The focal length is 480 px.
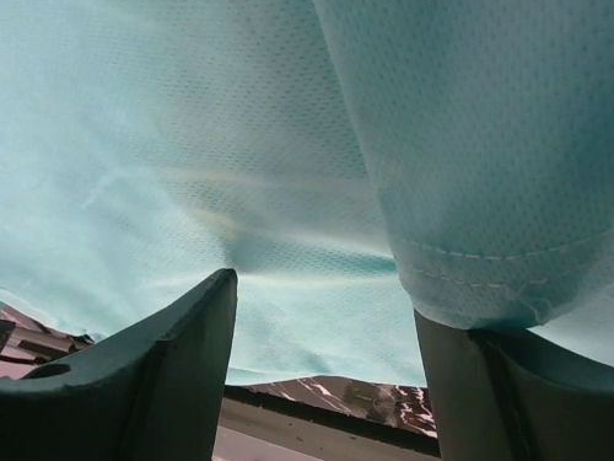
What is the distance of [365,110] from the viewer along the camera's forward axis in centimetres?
9.4

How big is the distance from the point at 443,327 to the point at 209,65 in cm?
8.0

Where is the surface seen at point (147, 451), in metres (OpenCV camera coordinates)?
(-0.026, 0.036, 0.079)

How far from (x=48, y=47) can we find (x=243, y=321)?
0.121 meters

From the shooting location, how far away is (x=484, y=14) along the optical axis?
7.2cm

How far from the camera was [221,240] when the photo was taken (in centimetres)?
16.1

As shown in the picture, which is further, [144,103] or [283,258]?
[283,258]

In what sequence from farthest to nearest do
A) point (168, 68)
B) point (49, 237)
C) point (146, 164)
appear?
point (49, 237) → point (146, 164) → point (168, 68)

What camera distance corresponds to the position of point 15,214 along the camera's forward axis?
0.703 feet

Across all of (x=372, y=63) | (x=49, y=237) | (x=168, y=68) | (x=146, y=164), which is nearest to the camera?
(x=372, y=63)

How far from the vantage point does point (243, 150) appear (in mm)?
124

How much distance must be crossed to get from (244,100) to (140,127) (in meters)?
0.040

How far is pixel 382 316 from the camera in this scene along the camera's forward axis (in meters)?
0.167

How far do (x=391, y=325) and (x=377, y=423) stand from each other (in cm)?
20.1

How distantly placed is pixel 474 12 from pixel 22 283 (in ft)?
0.885

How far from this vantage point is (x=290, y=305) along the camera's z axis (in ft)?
0.587

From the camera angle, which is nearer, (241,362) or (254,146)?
(254,146)

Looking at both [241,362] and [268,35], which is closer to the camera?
[268,35]

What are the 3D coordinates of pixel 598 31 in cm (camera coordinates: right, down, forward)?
(4.2, -2.9, 6.6)

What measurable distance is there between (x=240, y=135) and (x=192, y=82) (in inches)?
0.66

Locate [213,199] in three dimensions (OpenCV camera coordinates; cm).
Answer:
(-2.8, -0.9, 14.6)

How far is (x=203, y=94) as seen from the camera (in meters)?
0.115

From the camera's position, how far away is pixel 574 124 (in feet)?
0.250
